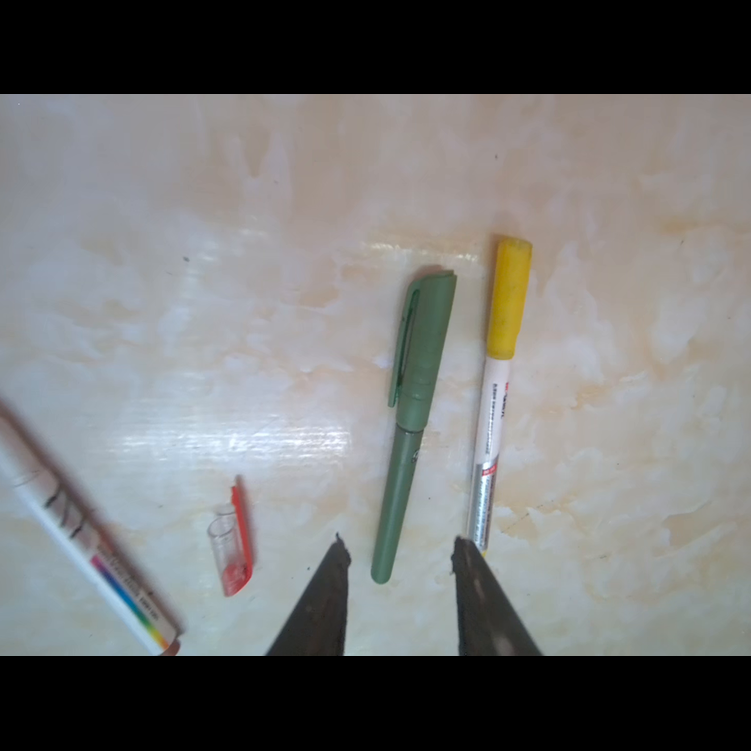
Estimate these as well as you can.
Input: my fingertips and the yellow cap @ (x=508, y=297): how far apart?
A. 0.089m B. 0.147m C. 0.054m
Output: A
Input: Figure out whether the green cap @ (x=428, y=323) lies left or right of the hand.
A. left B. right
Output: B
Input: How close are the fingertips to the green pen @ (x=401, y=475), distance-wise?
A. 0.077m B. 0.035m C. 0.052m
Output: C
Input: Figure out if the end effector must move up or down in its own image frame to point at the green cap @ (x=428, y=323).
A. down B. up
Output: B
